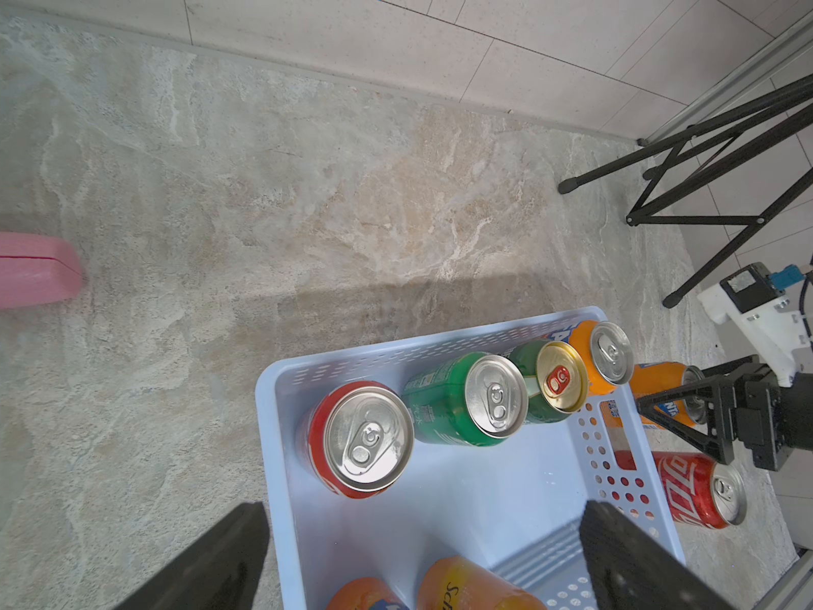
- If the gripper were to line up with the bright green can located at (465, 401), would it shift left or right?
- right
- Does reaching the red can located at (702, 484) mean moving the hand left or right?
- right
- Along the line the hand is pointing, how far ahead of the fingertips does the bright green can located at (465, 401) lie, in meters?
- about 0.115 meters
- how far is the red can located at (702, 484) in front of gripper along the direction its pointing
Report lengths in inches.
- about 6.0 inches
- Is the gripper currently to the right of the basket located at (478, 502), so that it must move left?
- nope
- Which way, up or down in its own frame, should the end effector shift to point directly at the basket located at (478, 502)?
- down
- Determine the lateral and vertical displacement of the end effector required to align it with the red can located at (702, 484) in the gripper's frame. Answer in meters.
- 0.254 meters right; 0.178 meters down
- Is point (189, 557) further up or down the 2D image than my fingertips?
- down
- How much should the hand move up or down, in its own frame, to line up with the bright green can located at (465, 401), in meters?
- 0.058 meters down
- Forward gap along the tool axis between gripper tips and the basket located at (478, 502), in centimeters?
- about 15.5 centimeters
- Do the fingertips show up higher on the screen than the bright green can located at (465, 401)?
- nope
